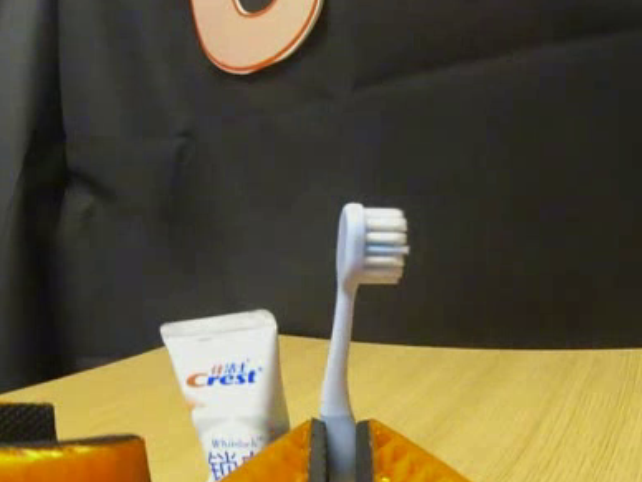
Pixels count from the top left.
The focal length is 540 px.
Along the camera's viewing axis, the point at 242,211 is 71 cm out.
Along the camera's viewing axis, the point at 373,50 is 51 cm out.
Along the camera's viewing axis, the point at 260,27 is 60 cm out.
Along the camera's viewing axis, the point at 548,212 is 44 cm out.
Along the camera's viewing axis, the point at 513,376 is 42 cm out.
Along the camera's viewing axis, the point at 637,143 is 37 cm out.
